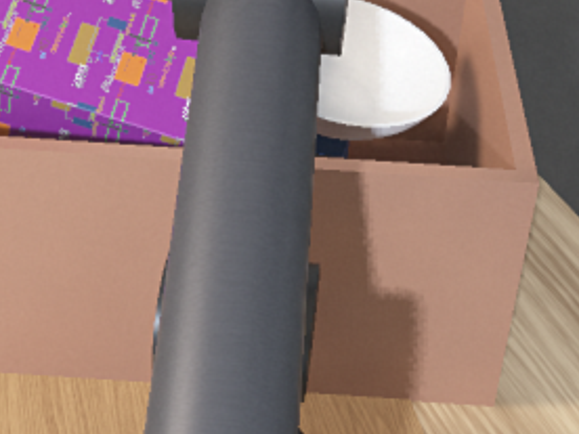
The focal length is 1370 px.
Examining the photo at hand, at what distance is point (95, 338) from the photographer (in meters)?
0.833

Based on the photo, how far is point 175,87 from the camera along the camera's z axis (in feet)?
2.577

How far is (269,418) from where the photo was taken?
0.469m

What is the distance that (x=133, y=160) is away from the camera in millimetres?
753

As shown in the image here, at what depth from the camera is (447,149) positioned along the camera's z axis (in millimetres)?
1060

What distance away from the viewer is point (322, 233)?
78.0 centimetres

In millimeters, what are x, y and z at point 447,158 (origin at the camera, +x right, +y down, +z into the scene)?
(122, -45, 1057)

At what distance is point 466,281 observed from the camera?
799 millimetres

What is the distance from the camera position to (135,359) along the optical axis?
2.762ft

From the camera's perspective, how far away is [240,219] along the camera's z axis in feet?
1.681

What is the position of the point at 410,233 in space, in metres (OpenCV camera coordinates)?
(0.068, 0.009, 0.779)
